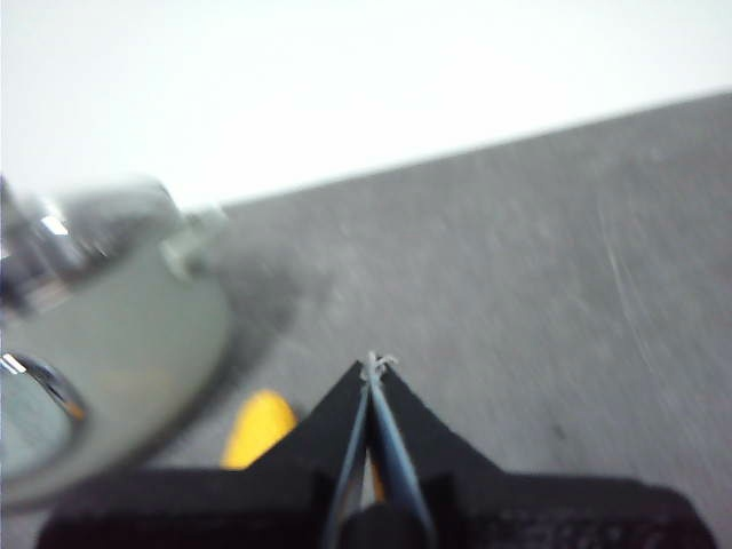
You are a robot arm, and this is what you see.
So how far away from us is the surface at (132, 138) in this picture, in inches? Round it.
~31 inches
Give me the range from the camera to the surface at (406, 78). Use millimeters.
~703 millimeters
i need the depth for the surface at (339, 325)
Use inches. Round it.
~18 inches
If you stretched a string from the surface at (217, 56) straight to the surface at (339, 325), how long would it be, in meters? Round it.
~0.47 meters
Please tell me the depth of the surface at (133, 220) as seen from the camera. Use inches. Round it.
~17 inches
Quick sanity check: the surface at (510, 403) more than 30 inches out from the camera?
no
